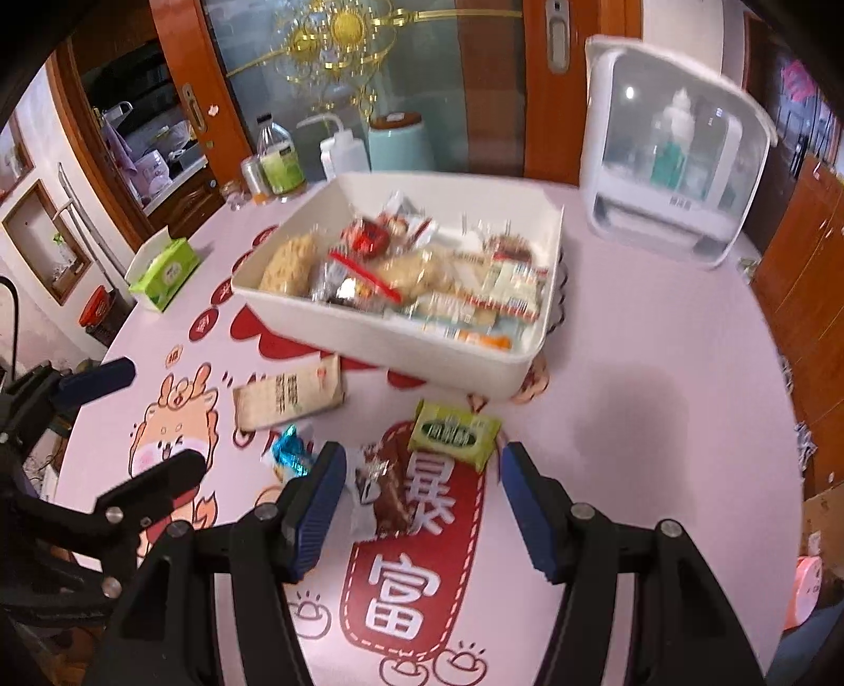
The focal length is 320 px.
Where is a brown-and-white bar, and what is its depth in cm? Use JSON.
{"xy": [383, 494], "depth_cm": 23.7}
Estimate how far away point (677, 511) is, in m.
0.201
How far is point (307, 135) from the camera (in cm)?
54.5
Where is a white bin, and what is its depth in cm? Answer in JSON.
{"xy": [370, 338], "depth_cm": 26.7}
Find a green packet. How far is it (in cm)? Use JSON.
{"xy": [454, 433], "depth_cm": 25.8}
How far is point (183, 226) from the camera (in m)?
1.117
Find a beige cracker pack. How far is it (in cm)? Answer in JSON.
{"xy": [288, 399], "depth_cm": 29.7}
